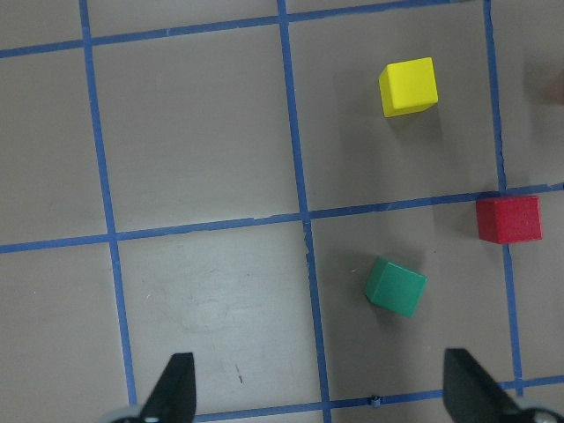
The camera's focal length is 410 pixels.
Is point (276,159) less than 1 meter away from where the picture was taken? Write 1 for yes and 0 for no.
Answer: 1
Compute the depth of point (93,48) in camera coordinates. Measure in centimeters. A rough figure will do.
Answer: 49 centimeters.
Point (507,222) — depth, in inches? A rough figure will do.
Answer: 18 inches.
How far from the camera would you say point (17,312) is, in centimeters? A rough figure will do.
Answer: 51 centimeters.
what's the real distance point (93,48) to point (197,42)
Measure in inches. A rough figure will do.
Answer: 5 inches.
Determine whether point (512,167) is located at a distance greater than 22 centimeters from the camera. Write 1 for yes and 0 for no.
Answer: 1
